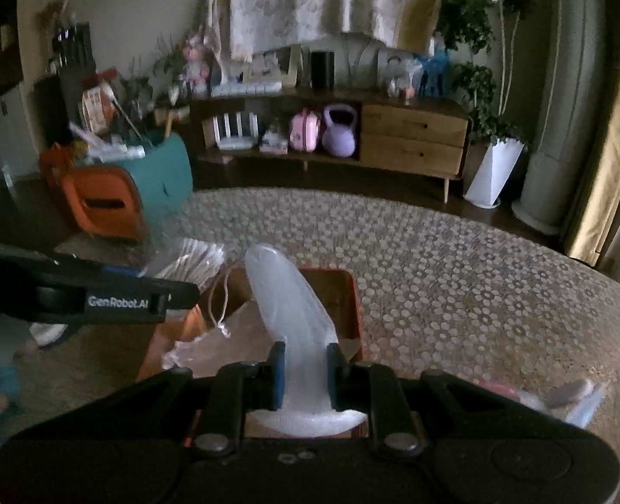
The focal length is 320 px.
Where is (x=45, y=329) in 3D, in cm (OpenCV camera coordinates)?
(-35.6, 9.6, 31.4)

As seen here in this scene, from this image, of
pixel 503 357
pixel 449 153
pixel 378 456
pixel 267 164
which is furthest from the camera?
pixel 267 164

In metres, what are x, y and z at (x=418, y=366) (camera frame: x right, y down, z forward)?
(0.111, 0.115, 0.298)

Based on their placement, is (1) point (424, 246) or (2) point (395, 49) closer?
(1) point (424, 246)

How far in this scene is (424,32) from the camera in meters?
1.204

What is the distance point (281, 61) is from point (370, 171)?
0.813 m

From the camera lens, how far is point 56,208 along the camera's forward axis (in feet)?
5.744

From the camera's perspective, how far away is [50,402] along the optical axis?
0.791ft

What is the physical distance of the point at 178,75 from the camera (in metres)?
1.617

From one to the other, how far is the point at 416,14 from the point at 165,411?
5.726 feet

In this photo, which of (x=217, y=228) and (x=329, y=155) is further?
(x=329, y=155)

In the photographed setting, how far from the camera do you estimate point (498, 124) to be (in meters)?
1.231

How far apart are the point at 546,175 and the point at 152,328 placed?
1697 mm

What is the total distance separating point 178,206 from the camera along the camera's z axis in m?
0.488

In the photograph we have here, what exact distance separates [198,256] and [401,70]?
4.905 feet

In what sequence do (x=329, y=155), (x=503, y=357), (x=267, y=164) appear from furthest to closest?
(x=267, y=164), (x=329, y=155), (x=503, y=357)

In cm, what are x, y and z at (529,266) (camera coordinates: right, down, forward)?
(34.3, 1.7, 41.8)

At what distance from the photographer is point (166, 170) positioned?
1.439ft

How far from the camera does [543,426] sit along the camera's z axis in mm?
49

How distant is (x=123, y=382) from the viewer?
0.911 feet

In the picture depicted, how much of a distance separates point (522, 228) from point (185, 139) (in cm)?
193.0

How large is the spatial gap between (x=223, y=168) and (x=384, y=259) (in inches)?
63.78

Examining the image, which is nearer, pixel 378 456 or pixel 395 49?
pixel 378 456
